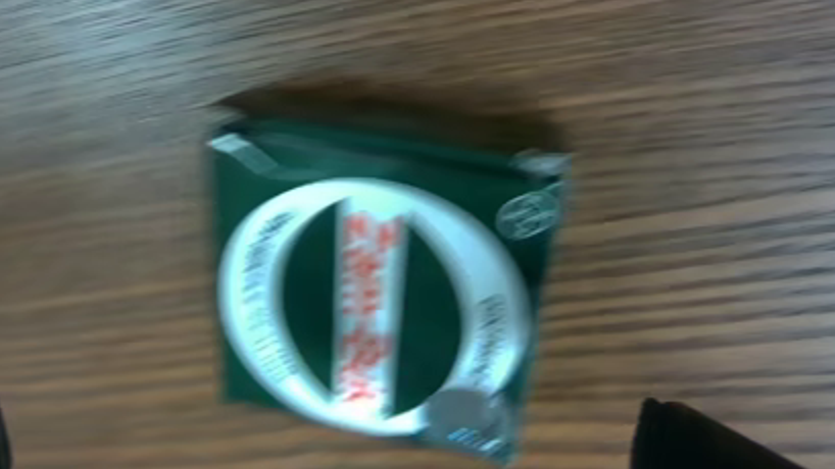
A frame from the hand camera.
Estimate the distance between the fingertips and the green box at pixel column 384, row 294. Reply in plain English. Around 0.029 m to the green box at pixel column 384, row 294.
